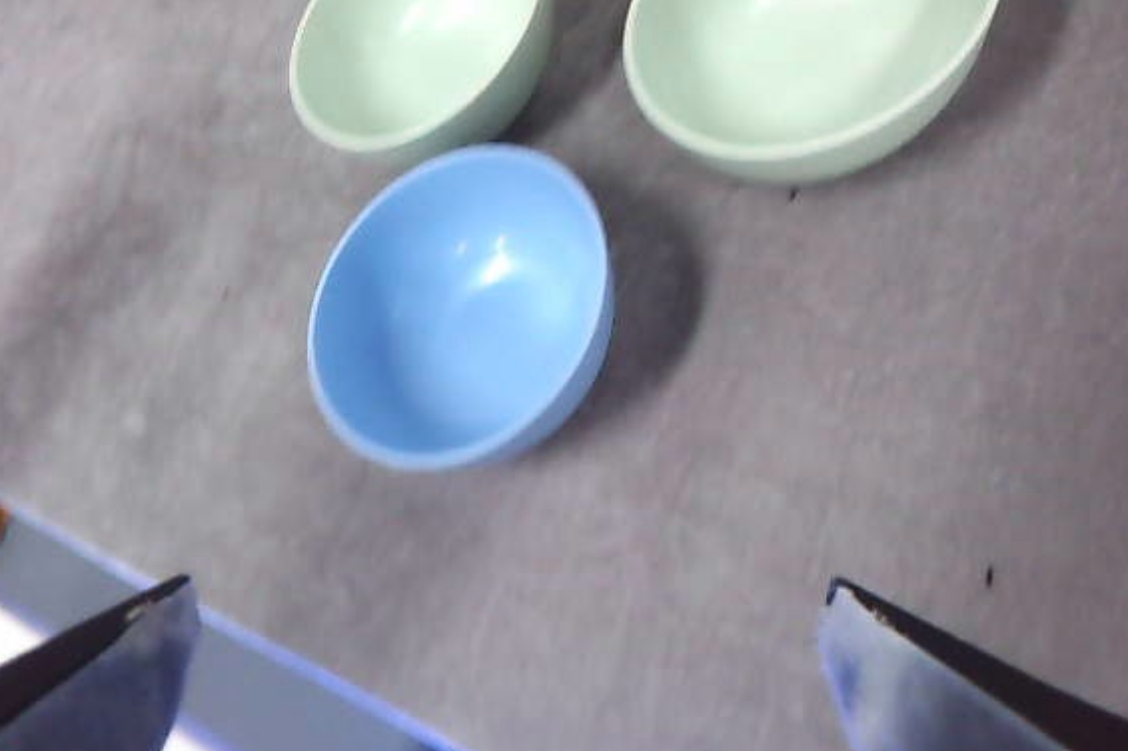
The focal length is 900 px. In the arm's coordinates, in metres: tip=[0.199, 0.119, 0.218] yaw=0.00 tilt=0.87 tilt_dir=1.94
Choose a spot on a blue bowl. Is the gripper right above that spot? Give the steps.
Blue bowl: pixel (462, 320)
Going straight down, the gripper lands at: (752, 735)
Error right in the image ≈ -0.112 m
Error up in the image ≈ 0.184 m
Image right, in the arm's axes = (cos(yaw), sin(yaw)) = (cos(0.00), sin(0.00)) = (1.000, 0.000)
Image up, in the arm's axes = (-sin(yaw), cos(yaw)) = (0.000, 1.000)
Move = error right × image right + error up × image up = -0.112 × (1.000, 0.000) + 0.184 × (0.000, 1.000) = (-0.112, 0.184) m
Goal = tip + move = (0.199, 0.119) + (-0.112, 0.184) = (0.087, 0.303) m
Length of the move = √((-0.112)² + 0.184²) = 0.215 m
Lined up (within 0.02 m)? 0.215 ≥ 0.02, so no
